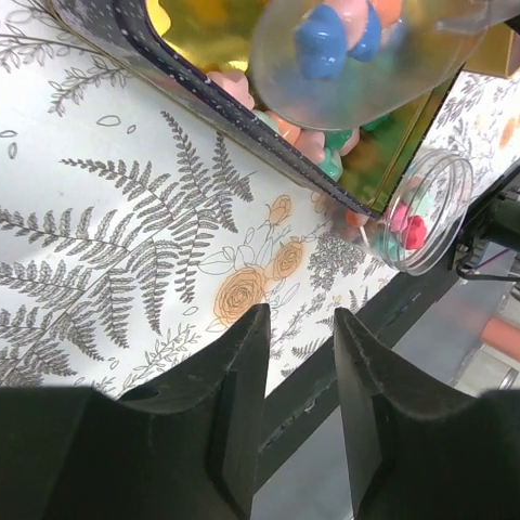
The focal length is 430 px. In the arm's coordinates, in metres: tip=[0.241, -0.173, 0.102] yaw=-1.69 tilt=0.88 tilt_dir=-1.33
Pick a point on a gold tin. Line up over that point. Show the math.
Gold tin: pixel (208, 31)
Where the gripper would land: (163, 232)
Offset right in the image ≈ 0.033 m
Offset up in the image ≈ 0.080 m
Image right, in the arm's axes = (cos(yaw), sin(yaw)) = (cos(-1.69), sin(-1.69)) = (-0.119, -0.993)
Image up, in the arm's axes = (-sin(yaw), cos(yaw)) = (0.993, -0.119)
Move = offset right × image right + offset up × image up = 0.033 × (-0.119, -0.993) + 0.080 × (0.993, -0.119) = (0.076, -0.042) m
New position = tip + move = (0.241, -0.173) + (0.076, -0.042) = (0.317, -0.215) m
Length of the move = √(0.076² + (-0.042)²) = 0.087 m
Lined up before the move (within 0.02 m)? 0.087 ≥ 0.02, so no
